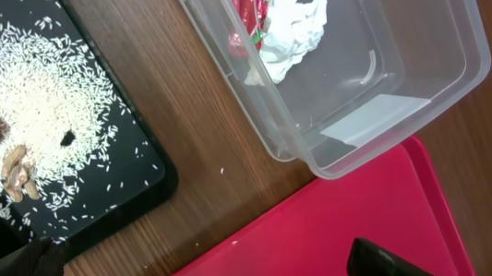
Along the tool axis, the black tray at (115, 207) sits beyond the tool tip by 18 cm.
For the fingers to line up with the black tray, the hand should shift 9 cm to the left.
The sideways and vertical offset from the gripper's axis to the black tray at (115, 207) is 9 cm to the left and 12 cm down.
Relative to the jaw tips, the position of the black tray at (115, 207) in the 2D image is higher.
